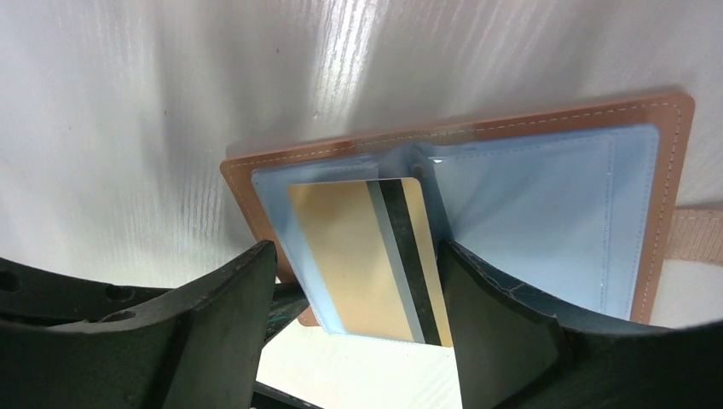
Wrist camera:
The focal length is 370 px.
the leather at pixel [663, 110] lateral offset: 89 millimetres to the right
